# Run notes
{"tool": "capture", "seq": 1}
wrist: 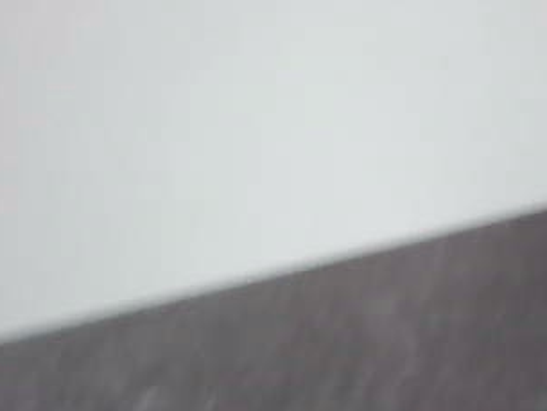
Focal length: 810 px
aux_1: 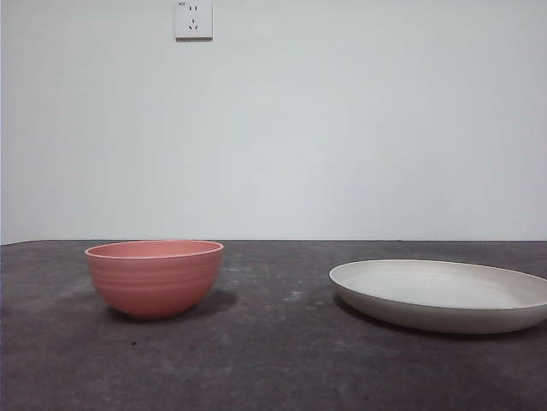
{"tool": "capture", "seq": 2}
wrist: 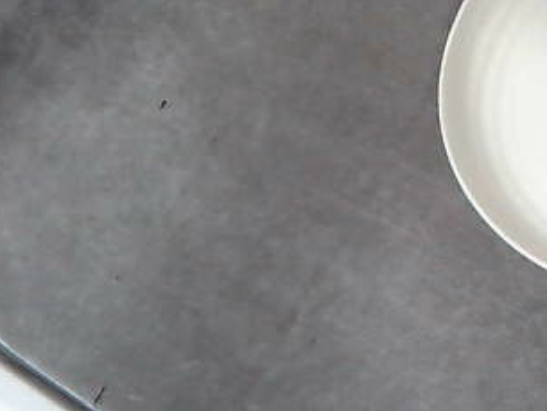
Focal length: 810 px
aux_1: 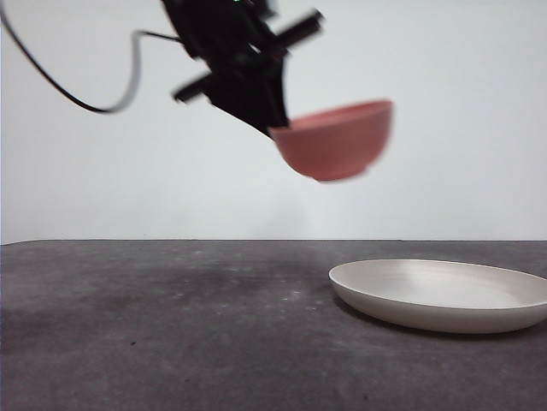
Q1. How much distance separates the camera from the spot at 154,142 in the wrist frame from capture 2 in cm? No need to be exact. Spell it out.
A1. Forty-seven centimetres

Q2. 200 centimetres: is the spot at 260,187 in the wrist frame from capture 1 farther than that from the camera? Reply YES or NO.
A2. NO

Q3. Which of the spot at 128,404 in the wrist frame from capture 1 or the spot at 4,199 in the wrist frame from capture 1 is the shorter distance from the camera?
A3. The spot at 128,404 in the wrist frame from capture 1

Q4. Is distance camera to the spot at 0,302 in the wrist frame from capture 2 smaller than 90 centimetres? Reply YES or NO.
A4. YES

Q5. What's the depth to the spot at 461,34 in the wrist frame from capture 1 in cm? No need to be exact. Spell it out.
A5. Seventy centimetres

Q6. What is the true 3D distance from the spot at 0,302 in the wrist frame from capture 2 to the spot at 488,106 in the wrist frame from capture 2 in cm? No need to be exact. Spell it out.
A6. Twenty-nine centimetres

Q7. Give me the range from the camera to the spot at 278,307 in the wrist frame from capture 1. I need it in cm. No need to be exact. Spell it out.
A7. Eighty centimetres

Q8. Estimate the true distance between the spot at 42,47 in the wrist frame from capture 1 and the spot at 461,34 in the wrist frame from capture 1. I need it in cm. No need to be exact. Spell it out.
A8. Thirty-nine centimetres

